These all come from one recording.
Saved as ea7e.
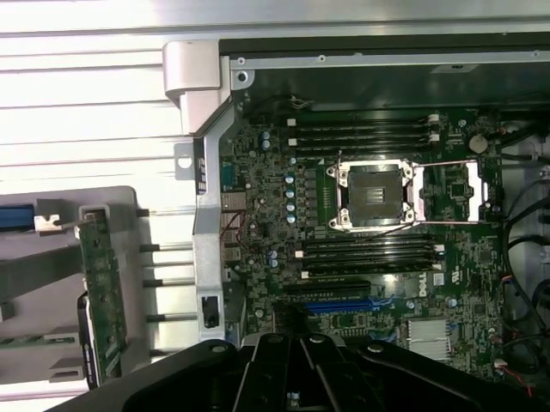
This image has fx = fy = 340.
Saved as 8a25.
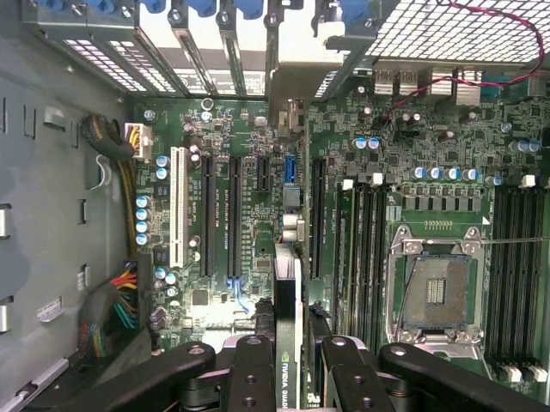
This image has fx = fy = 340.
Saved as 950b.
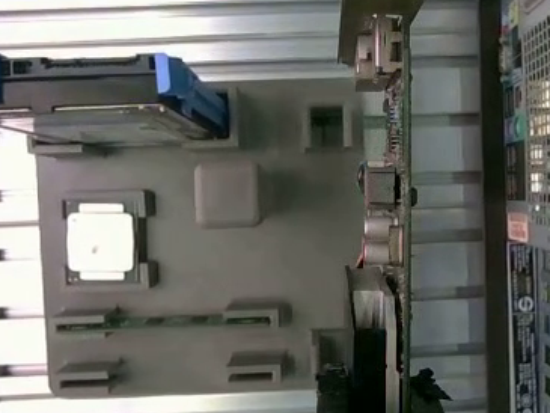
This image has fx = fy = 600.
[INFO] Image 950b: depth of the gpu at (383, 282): 0.145 metres
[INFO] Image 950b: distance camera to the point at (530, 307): 0.378 metres
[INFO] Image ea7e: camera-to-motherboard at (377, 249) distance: 0.363 metres
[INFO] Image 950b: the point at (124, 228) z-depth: 0.395 metres
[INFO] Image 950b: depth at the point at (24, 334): 0.429 metres
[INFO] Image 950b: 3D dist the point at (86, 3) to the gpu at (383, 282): 0.353 metres
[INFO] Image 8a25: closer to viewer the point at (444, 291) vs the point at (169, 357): the point at (169, 357)
